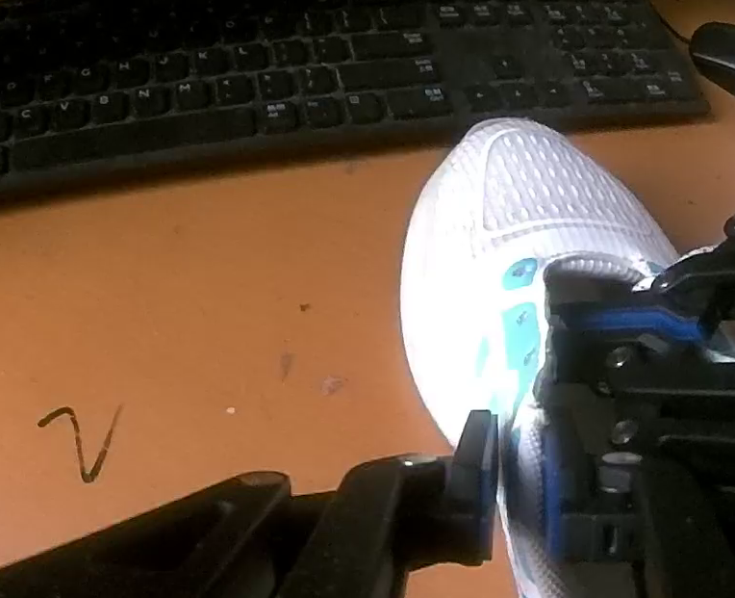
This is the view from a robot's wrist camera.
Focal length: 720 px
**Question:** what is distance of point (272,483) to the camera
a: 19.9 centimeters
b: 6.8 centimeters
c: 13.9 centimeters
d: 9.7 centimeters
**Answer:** d

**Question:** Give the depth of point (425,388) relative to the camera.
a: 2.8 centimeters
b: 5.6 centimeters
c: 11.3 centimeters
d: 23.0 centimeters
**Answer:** d

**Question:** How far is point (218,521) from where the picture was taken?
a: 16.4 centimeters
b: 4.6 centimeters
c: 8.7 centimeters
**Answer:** c

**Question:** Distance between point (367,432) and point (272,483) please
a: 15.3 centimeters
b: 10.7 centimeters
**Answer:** a

